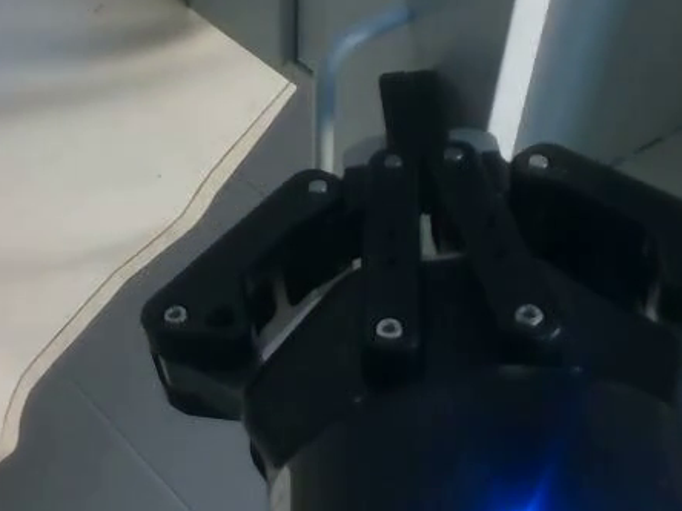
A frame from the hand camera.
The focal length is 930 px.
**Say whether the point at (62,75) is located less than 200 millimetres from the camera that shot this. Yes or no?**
No

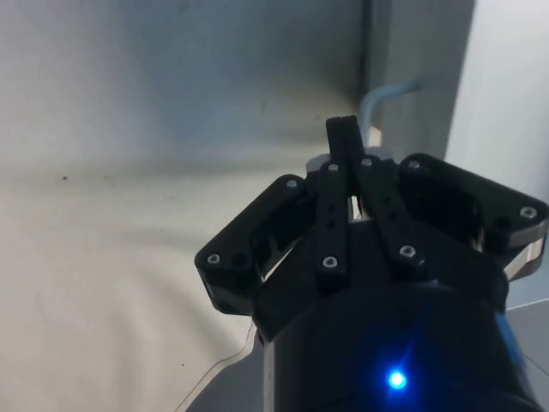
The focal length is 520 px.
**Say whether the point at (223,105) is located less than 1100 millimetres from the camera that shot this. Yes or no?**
Yes

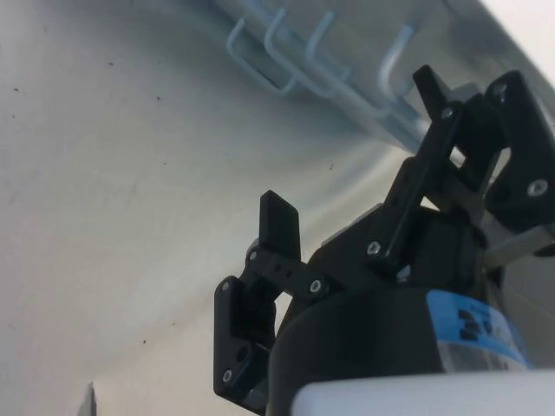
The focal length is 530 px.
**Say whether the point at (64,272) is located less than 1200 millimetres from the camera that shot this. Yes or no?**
Yes

